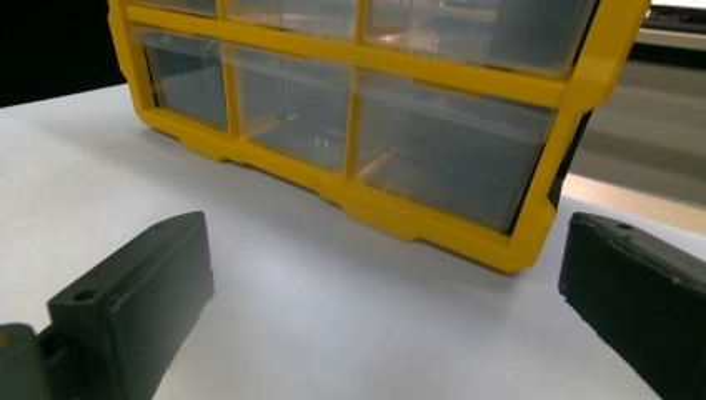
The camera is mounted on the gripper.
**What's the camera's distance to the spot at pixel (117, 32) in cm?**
33.0 centimeters

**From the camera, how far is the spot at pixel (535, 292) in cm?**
21.8 centimeters

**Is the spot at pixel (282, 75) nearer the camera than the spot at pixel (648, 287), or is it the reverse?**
the spot at pixel (648, 287)

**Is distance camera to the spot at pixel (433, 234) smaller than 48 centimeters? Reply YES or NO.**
YES

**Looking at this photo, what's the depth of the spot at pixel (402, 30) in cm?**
20.6 centimeters

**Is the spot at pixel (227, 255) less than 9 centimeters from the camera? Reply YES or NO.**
NO

